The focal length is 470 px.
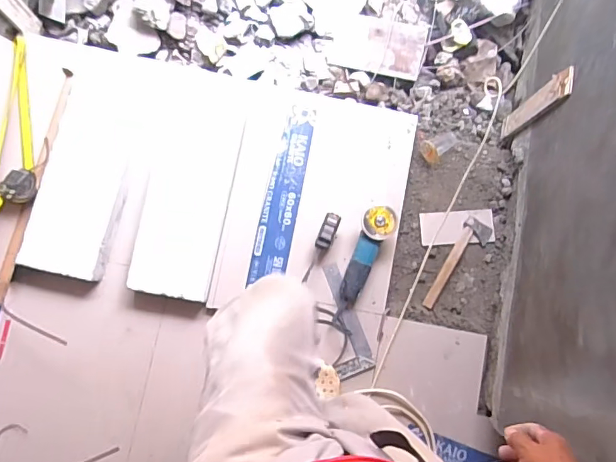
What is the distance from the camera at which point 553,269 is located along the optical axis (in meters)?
0.990

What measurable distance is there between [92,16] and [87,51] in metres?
0.106

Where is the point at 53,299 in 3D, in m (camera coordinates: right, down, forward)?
(-0.665, 0.181, 1.265)

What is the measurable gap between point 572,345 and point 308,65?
3.438ft

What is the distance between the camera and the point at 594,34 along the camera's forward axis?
0.996 m

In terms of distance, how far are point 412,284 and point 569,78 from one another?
637 millimetres

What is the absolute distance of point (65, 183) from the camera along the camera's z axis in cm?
125.3

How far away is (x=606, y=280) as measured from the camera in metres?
0.816

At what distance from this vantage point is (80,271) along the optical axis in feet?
3.991

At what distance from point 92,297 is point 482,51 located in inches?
52.34

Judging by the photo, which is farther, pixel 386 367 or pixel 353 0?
pixel 353 0

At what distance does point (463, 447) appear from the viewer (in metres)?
1.229

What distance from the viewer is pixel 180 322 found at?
4.149 ft

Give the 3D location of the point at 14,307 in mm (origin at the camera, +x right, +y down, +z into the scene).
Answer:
(-758, 198, 1251)

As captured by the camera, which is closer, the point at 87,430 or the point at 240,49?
the point at 87,430

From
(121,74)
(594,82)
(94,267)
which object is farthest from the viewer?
(121,74)

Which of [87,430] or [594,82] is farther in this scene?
[87,430]

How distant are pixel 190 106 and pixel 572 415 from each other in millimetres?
1188

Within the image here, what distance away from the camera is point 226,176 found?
1.307 m

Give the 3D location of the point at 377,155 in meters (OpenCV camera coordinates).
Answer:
(0.199, -0.213, 1.329)

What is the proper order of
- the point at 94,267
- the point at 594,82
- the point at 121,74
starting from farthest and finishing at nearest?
the point at 121,74, the point at 94,267, the point at 594,82

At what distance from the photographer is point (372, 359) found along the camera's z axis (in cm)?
125.9

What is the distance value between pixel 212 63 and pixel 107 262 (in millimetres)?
654
